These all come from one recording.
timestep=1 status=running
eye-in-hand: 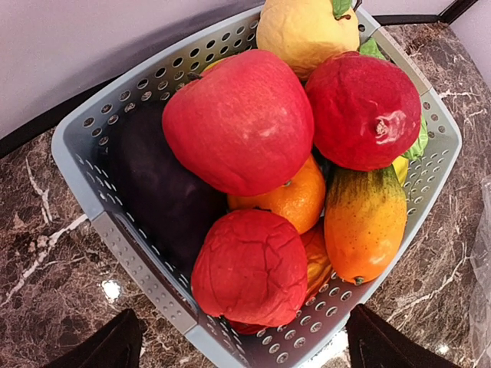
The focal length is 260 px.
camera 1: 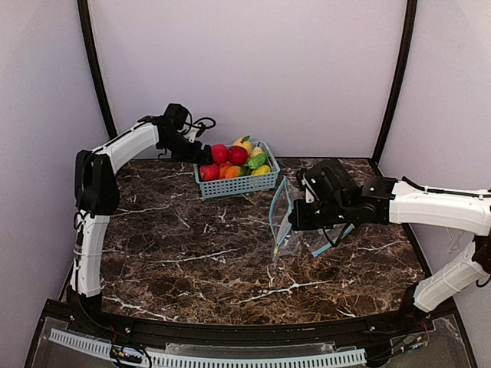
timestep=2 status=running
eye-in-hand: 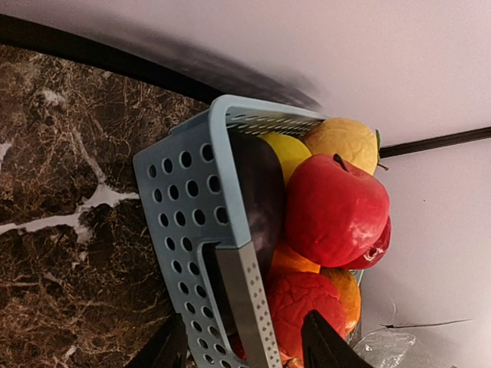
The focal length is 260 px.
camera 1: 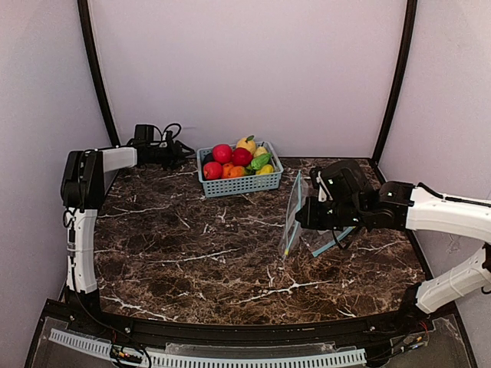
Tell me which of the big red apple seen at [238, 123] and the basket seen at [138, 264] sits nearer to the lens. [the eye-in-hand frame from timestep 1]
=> the big red apple
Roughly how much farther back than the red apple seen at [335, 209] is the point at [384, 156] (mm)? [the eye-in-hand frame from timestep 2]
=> 620 millimeters
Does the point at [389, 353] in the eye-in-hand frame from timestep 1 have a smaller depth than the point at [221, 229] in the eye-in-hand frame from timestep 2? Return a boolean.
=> true
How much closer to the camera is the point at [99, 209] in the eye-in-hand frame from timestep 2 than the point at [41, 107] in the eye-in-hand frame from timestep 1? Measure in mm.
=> 77 millimeters
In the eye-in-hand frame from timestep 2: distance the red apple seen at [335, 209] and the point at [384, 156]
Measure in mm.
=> 755 millimeters
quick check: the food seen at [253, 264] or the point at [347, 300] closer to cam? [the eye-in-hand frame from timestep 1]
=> the food seen at [253, 264]
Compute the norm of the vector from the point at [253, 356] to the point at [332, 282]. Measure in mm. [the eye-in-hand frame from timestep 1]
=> 81 millimeters
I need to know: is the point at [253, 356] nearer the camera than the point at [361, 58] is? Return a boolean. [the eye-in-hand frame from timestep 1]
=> false
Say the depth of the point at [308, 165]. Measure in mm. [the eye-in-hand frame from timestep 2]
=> 162 millimeters
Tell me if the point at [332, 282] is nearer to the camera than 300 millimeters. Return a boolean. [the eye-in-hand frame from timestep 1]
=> true
